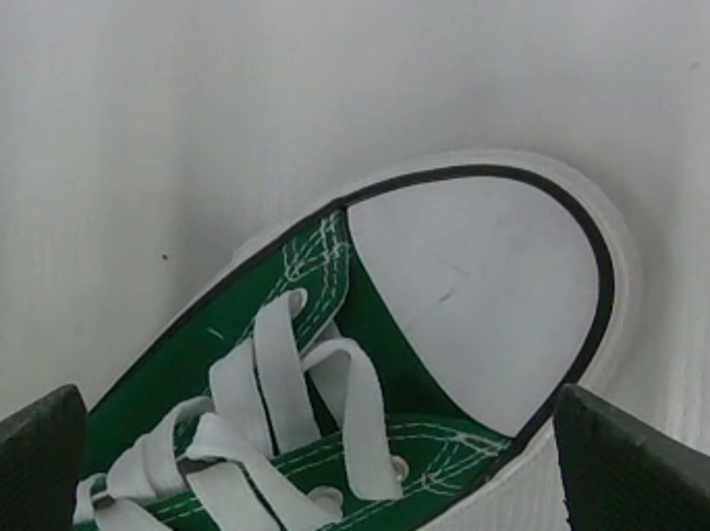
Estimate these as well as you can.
which is nearer, the spot at pixel 156,67 or the spot at pixel 175,349
Answer: the spot at pixel 175,349
How far into the scene is the spot at pixel 601,90, counting from the camera in m?
Answer: 0.228 metres
For the log: distance between the spot at pixel 468,490 and the spot at pixel 156,67 in m?
Answer: 0.160 metres
So how far away from us is the spot at pixel 123,351 in this picture in m?
Answer: 0.258 metres
Can you tell how far the spot at pixel 625,361 is from the camera in m?
Answer: 0.225 metres
depth from camera for the spot at pixel 526,490
Answer in m.
Answer: 0.230 metres
